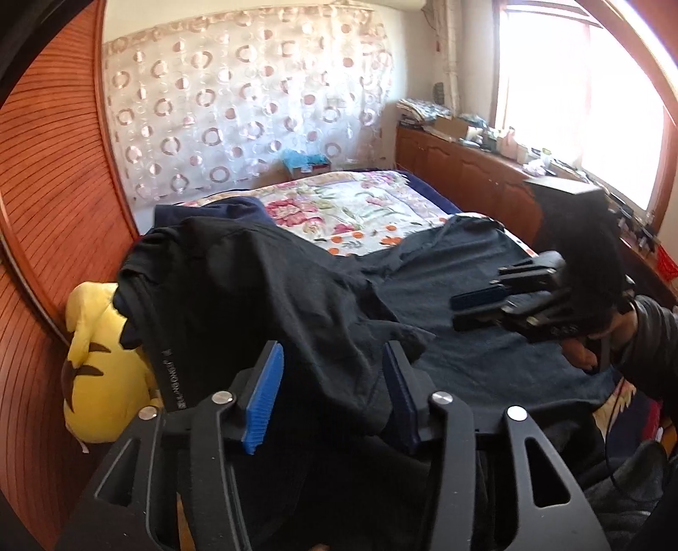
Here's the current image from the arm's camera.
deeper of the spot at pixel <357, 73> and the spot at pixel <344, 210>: The spot at pixel <357, 73>
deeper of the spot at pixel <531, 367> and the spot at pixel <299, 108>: The spot at pixel <299, 108>
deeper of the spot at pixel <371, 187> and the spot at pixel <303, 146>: The spot at pixel <303, 146>
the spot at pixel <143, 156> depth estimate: 1.35 meters
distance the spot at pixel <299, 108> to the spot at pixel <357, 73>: 0.54 meters
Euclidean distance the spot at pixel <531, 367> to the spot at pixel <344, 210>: 0.96 meters
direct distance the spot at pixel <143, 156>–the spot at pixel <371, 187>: 1.64 meters
